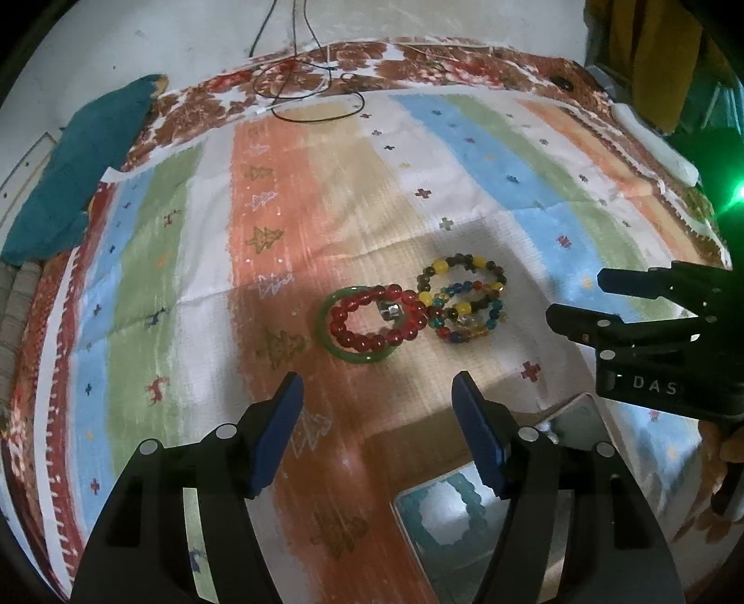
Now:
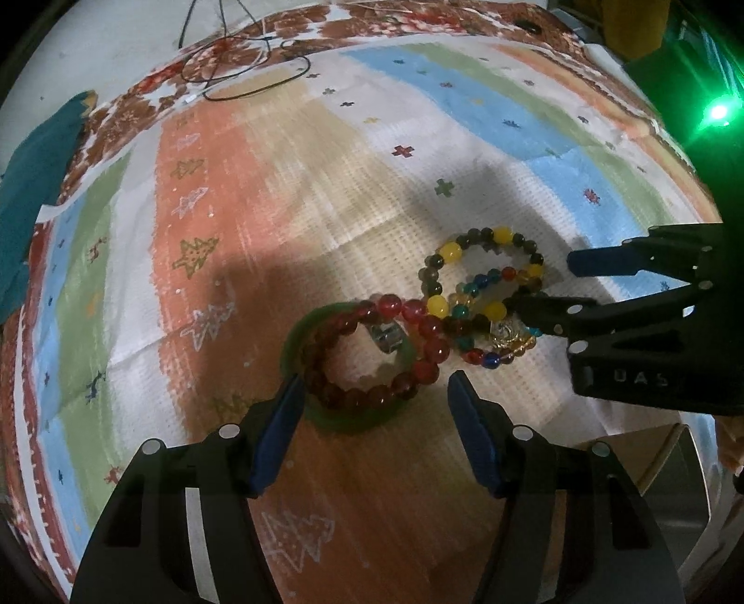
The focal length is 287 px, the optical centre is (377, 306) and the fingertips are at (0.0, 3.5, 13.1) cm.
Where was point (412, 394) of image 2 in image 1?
[398, 343]
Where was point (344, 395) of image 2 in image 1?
[355, 339]
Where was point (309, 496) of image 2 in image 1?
[319, 400]
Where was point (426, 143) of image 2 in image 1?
[441, 189]
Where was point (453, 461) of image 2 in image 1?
[418, 396]
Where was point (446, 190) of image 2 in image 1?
[447, 226]
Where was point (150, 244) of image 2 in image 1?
[227, 224]
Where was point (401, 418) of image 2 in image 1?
[388, 360]
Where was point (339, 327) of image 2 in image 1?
[359, 300]
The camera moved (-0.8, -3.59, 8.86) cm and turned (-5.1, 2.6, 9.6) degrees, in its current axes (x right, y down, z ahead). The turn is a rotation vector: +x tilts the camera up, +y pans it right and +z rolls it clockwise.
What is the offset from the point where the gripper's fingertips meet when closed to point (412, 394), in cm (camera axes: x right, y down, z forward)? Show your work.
Same point in image 1: (398, 343)
Lens distortion: small
With the camera's turn undone = (398, 343) rotated by (5.1, -2.6, -9.6) degrees = (389, 314)
Parallax in y = 314 − 394 = -80 px
Pixels from centre = 314 − 306 = 8 px
Depth = (focal length × move down − pixels from centre × move ahead) ÷ parallax = (287 × (-3.59) − 8 × 8.86) ÷ (-80) = (-1030.33 − 70.88) ÷ (-80) = -1101.21 ÷ (-80) = 13.8 cm
Right of the camera ≈ 1.7 cm
Down from the camera ≈ 4.4 cm
Offset = (right, down, depth) − fingertips = (1.7, 4.4, 13.8) − (0.0, 3.5, 13.1) = (1.7, 0.9, 0.7) cm
Between the fingers? maybe
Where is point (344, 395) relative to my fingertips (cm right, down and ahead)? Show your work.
Same point in image 1: (355, 339)
Lens distortion: small
With the camera's turn undone = (355, 339) rotated by (5.1, -2.6, -9.6) degrees = (346, 318)
Parallax in y = 318 − 395 = -77 px
Pixels from centre = 318 − 306 = 12 px
Depth = (focal length × move down − pixels from centre × move ahead) ÷ parallax = (287 × (-3.59) − 12 × 8.86) ÷ (-77) = (-1030.33 − 106.32) ÷ (-77) = -1136.65 ÷ (-77) = 14.8 cm
Right of the camera ≈ -1.7 cm
Down from the camera ≈ 4.8 cm
Offset = (right, down, depth) − fingertips = (-1.7, 4.8, 14.8) − (0.0, 3.5, 13.1) = (-1.7, 1.3, 1.7) cm
Between the fingers? maybe
